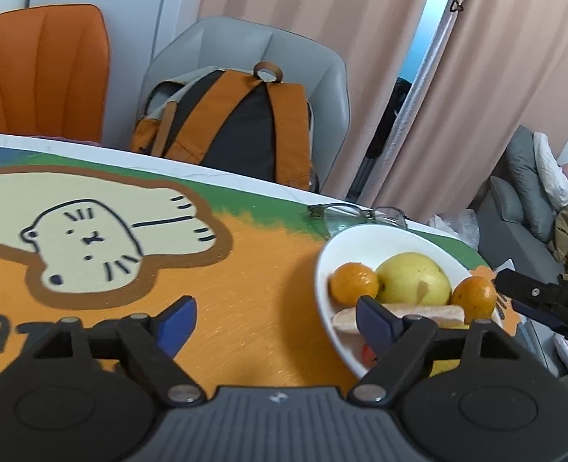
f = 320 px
Question: Tell me how far it is between the spot at (401, 63) and the spot at (372, 121). Use centimetres. A rough figure will do.
Answer: 32

Question: Give me the range from the camera to the spot at (485, 286). Use centimetres. A rough figure will do.
Answer: 22

Question: Of the two, the spot at (372, 121) and the spot at (28, 217), which one is farther back?
Answer: spot at (372, 121)

Question: Work out how far the spot at (340, 102) is from the camera's viewpoint. Use centimetres. A rough figure will do.
Answer: 62

Question: How far does the spot at (365, 75) lie from the point of view of this shot (centimetres)? A rough figure will do.
Answer: 127

Question: Estimate, in the real 3D scene, the distance from the spot at (28, 217) to the spot at (485, 286). Use centimetres. A rough figure will do.
Answer: 41

